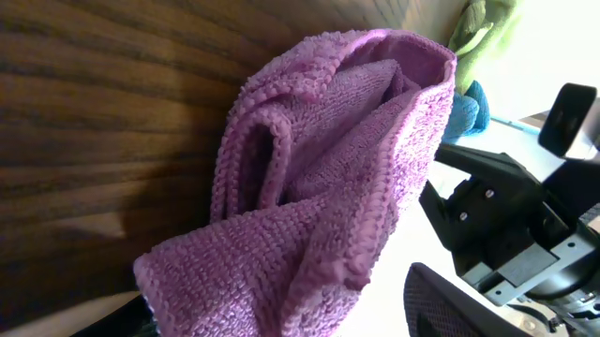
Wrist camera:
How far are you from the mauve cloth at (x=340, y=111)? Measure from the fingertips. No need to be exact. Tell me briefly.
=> 5 cm away.
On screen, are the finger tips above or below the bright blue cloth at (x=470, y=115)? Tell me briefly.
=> In the picture, the finger tips are below the bright blue cloth at (x=470, y=115).
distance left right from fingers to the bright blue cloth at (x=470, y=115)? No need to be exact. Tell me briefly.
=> Around 21 cm to the right.
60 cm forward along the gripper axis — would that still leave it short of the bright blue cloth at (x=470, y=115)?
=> no
